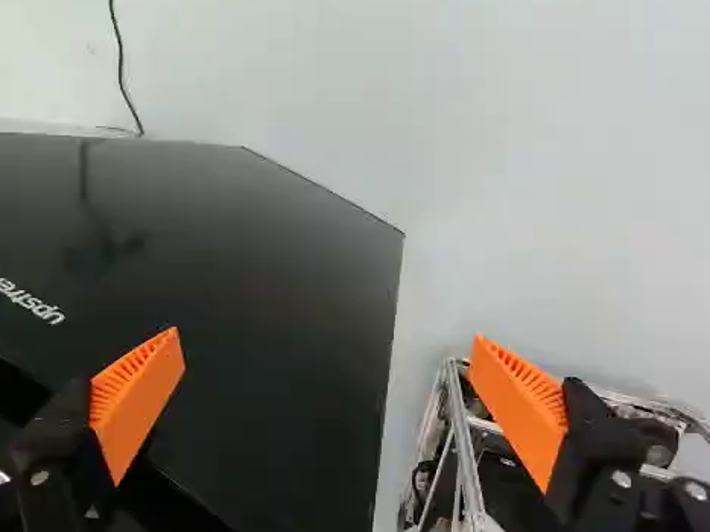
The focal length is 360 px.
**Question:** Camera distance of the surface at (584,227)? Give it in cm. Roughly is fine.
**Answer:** 84 centimetres

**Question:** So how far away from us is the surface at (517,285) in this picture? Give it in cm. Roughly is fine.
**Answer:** 90 centimetres

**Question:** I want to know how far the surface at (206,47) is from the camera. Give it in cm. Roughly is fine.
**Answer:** 87 centimetres

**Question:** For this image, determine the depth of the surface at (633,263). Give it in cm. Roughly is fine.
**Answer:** 84 centimetres

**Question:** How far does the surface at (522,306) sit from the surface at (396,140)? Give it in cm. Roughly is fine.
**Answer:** 50 centimetres

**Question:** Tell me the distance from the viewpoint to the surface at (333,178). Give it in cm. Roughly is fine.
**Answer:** 90 centimetres

